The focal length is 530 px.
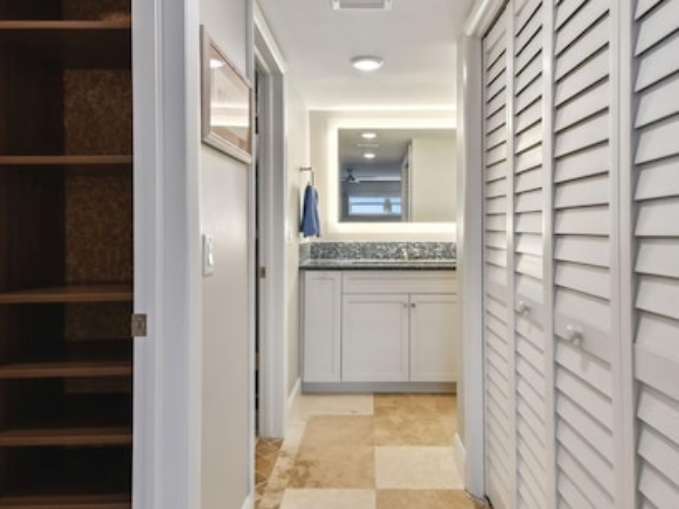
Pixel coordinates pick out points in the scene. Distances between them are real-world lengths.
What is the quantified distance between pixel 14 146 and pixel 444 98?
2.85 meters

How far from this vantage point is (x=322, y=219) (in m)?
4.27

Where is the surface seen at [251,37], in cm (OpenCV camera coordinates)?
(-34, -86, 205)

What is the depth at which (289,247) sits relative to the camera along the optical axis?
130 inches

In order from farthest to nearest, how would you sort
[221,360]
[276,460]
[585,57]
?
[276,460] → [221,360] → [585,57]

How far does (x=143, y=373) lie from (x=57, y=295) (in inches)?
13.2

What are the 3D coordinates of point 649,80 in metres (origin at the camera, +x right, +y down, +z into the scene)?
(0.55, -0.31, 0.88)

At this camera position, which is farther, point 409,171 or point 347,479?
point 409,171

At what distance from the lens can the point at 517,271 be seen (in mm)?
1739

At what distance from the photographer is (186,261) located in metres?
1.38

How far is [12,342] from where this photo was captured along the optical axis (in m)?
1.60

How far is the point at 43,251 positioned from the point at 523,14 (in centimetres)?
170

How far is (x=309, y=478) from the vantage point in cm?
256

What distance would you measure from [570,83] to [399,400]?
2.79m

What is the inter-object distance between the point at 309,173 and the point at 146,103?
2786 millimetres

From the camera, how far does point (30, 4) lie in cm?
162

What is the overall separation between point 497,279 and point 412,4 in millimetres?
1167

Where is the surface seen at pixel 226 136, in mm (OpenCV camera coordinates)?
(-362, -384, 1713)

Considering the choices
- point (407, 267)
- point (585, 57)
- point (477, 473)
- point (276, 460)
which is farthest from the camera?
point (407, 267)

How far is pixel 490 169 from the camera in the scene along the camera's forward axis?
2.15 metres

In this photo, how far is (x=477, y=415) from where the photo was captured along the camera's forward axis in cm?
233

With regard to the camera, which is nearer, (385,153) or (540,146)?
(540,146)
